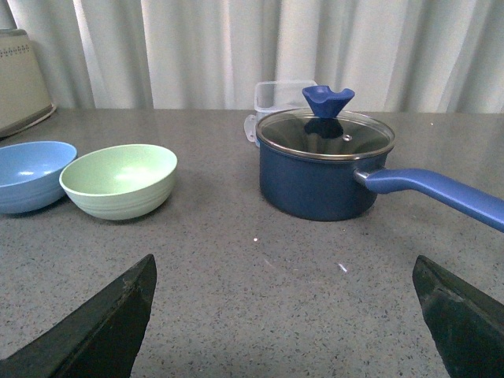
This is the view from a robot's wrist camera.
Operator check: the green bowl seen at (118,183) left or right of TCP?
(A) right
(B) left
(B)
The long blue handle seen at (485,208) closer than 53 centimetres to the fingertips?
(A) Yes
(B) No
(A)
tcp to the green bowl along the approach axis, how far
(A) 30.8 centimetres
(B) 14.2 centimetres
(A)
